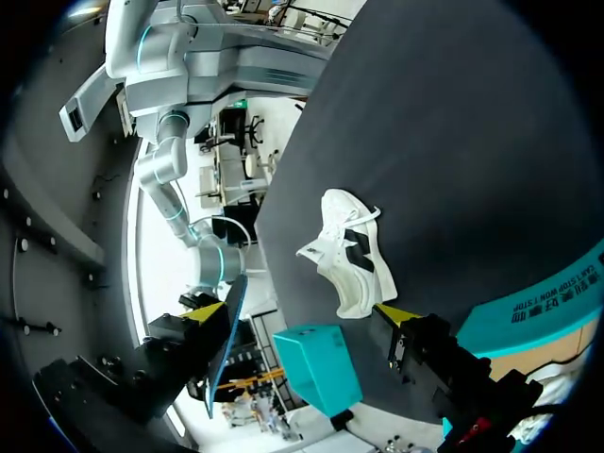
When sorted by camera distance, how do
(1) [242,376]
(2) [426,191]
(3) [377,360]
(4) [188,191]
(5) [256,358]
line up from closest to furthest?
(2) [426,191] < (3) [377,360] < (1) [242,376] < (5) [256,358] < (4) [188,191]

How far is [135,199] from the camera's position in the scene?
267.4 centimetres

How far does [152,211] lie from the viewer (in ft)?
9.855

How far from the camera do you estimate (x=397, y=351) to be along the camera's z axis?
0.214ft

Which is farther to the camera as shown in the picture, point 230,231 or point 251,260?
point 251,260

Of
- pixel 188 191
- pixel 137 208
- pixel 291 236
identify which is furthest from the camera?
pixel 188 191

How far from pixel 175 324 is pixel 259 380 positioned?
287.9 centimetres

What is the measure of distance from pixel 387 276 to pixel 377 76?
0.417m

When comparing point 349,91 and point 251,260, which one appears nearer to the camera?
point 349,91

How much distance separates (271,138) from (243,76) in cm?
244.4

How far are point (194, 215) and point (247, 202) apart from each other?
3.440ft

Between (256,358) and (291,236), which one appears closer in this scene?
(291,236)

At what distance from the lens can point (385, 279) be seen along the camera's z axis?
366mm

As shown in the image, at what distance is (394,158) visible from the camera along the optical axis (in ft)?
1.066

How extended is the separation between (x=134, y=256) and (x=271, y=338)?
2.642 m

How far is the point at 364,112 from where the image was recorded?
359 millimetres

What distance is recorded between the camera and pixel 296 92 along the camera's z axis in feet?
2.627

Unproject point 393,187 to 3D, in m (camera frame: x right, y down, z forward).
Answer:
(0.175, -0.083, 0.341)

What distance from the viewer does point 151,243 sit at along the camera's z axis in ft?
9.202

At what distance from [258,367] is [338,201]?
2.777 metres

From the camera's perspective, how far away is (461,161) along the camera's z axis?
21.1 cm

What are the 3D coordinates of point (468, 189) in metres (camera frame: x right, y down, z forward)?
(0.245, -0.062, 0.209)

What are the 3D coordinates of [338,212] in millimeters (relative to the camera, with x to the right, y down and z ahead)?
(80, -39, 415)
